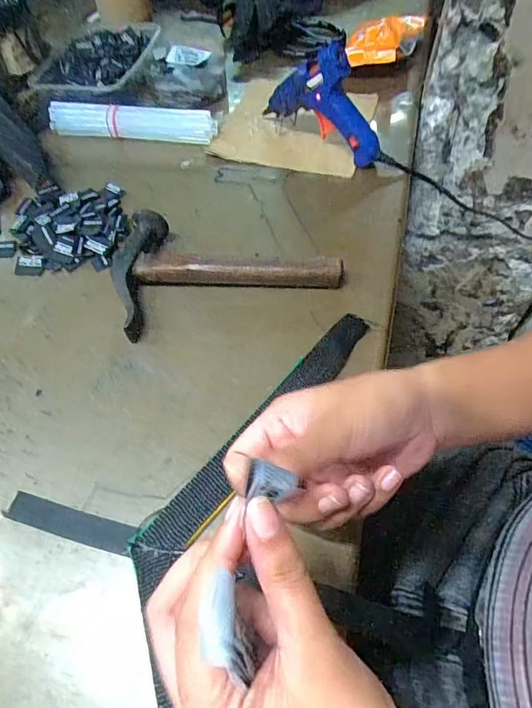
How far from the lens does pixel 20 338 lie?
0.356 meters

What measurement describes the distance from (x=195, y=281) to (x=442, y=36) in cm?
34.0

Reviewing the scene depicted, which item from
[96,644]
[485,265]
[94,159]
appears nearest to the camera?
[96,644]

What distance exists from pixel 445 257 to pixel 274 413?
431 mm

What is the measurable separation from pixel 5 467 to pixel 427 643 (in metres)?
0.327

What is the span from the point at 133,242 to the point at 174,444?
0.593 ft

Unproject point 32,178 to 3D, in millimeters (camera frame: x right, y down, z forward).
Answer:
(-243, -183, 462)

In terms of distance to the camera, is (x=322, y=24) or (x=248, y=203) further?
(x=322, y=24)

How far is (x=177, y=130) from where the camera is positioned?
0.492m

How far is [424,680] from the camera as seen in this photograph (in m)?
0.319

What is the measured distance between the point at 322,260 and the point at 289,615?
260 mm

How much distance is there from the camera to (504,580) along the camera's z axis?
0.879 ft

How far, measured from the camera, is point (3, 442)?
12.00 inches

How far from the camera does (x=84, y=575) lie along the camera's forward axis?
0.254m

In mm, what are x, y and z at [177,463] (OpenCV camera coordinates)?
(-58, 72, 291)

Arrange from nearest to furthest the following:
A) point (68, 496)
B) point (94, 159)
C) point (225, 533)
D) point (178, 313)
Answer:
point (225, 533), point (68, 496), point (178, 313), point (94, 159)

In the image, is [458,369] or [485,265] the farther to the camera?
[485,265]

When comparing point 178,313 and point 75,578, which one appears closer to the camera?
point 75,578

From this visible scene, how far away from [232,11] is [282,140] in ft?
1.097

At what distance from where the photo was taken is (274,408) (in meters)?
0.243

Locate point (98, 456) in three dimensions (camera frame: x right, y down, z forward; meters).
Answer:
(-0.112, 0.069, 0.297)

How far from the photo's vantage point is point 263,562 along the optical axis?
0.165 m

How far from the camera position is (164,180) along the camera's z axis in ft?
1.516
